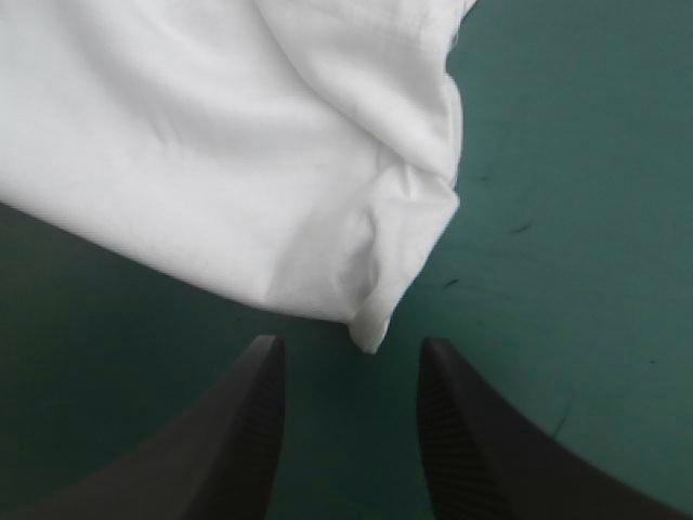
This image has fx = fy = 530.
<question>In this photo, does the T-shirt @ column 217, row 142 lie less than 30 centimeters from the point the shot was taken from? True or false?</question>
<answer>true</answer>
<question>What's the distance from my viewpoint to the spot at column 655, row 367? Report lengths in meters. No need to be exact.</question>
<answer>~0.19 meters</answer>
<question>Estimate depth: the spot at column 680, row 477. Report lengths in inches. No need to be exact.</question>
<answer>~7 inches</answer>
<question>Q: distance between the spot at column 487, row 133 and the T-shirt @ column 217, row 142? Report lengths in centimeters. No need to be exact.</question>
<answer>~10 centimeters</answer>
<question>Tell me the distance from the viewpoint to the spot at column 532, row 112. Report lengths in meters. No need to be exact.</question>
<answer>~0.20 meters</answer>
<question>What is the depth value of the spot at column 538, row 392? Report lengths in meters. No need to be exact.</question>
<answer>~0.19 meters</answer>
